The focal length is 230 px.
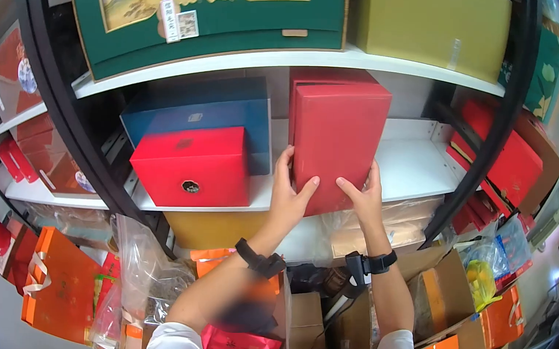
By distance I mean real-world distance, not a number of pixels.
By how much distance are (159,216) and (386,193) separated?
0.73 meters

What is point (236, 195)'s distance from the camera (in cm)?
48.1

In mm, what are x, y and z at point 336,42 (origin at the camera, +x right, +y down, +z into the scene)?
(91, -198, 291)

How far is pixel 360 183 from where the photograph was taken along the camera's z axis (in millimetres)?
444

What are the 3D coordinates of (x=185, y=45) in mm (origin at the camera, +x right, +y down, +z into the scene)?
(-133, -188, 266)

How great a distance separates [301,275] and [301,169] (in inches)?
52.84

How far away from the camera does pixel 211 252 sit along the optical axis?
0.45 metres

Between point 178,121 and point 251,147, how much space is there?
0.615ft

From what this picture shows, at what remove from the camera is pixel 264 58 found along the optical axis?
0.29m

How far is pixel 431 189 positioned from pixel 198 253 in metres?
0.66

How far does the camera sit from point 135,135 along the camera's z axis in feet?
1.51

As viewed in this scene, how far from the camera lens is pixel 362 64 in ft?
0.95

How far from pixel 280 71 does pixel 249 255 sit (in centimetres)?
40.6

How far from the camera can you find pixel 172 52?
0.887ft

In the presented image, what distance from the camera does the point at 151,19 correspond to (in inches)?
8.78

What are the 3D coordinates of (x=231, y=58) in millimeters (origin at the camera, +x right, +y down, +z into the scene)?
(-67, -167, 290)

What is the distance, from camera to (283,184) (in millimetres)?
371

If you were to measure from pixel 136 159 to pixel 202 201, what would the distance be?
17.5 cm
